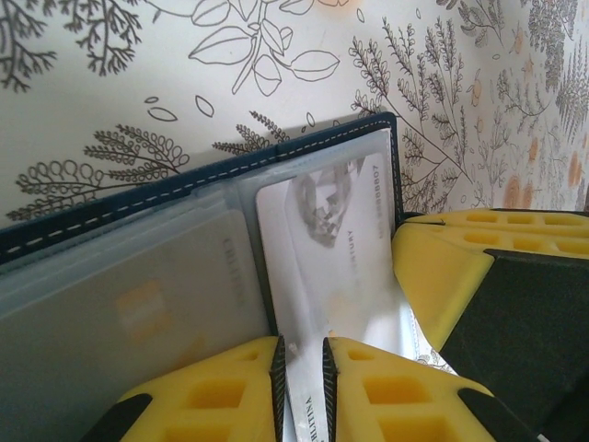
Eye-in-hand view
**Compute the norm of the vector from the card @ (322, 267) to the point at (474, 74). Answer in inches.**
5.6in

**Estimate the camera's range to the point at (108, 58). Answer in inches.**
2.6in

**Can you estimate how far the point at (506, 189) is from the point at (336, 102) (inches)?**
7.4in

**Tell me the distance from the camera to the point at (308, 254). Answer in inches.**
4.0in

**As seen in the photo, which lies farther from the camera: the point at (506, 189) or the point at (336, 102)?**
the point at (506, 189)

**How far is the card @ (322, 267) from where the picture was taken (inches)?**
4.1in

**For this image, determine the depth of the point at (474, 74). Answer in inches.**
7.1in

